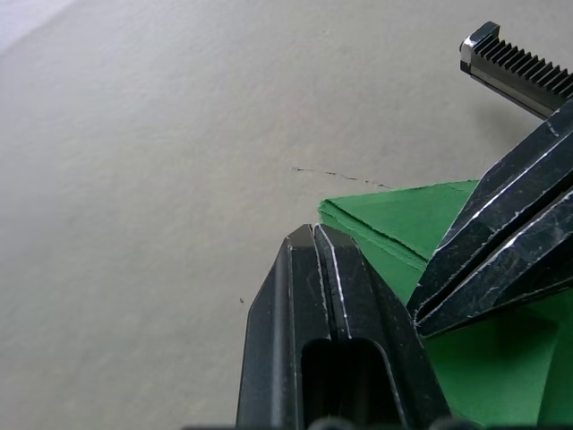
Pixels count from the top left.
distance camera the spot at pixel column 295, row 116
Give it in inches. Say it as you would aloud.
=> Five inches.
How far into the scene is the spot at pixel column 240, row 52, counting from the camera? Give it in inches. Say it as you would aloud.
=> Six inches.
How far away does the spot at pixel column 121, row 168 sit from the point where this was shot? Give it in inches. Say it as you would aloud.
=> Five inches.
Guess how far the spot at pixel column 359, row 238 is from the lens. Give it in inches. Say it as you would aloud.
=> Four inches.
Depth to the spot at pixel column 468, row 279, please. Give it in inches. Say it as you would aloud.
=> Three inches.
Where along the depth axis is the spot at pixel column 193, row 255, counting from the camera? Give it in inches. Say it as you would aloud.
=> Four inches.
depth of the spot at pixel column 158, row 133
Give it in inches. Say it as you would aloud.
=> Five inches.
